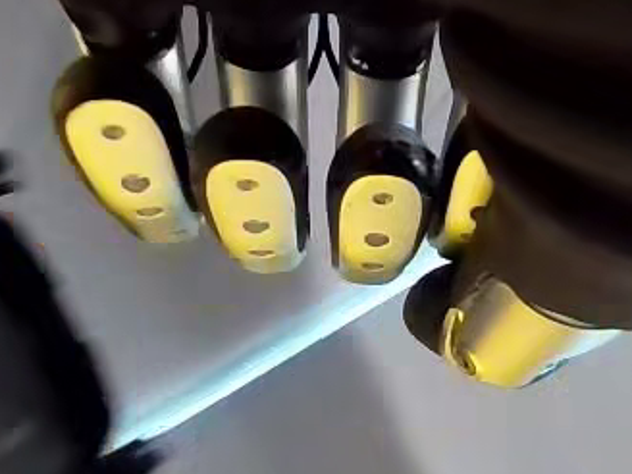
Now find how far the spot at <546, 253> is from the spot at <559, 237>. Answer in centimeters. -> I'd say 0.6 cm.
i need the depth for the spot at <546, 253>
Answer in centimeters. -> Close to 7.5 cm.
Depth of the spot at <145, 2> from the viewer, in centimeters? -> The depth is 8.8 cm.
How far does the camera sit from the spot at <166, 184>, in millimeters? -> I'd say 121 mm.
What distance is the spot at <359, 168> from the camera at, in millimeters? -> 113 mm, roughly.
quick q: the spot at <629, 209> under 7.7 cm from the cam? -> yes
